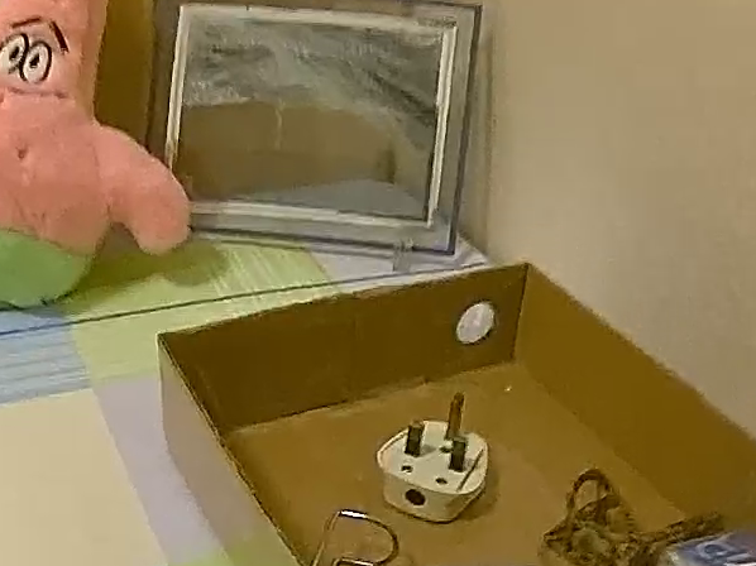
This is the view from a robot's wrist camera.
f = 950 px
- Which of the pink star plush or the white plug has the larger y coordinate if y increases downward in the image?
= the white plug
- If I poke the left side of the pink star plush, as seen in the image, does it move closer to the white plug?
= yes
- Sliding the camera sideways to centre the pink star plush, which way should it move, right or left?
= left
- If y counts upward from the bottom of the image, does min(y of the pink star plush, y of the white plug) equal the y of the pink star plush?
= no
